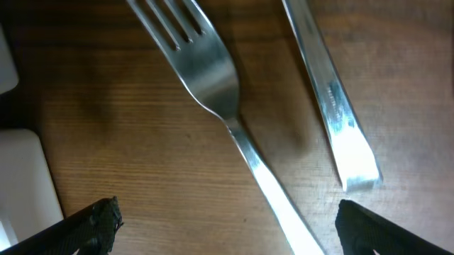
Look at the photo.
Question: To avoid crossing, the arm entering from the image's right edge should take which object, the fork handle at (278, 195) or the metal fork at (201, 61)?
Answer: the fork handle

Question: Does nudging the metal fork at (201, 61) toward the right edge of the picture mean closing in on the fork handle at (278, 195) sideways?
Answer: yes

Question: Calling sorted(objects, key=lambda o: o.y) on pixel coordinates with y pointing down, which is first, the fork handle at (278, 195) or the metal fork at (201, 61)?
Answer: the metal fork

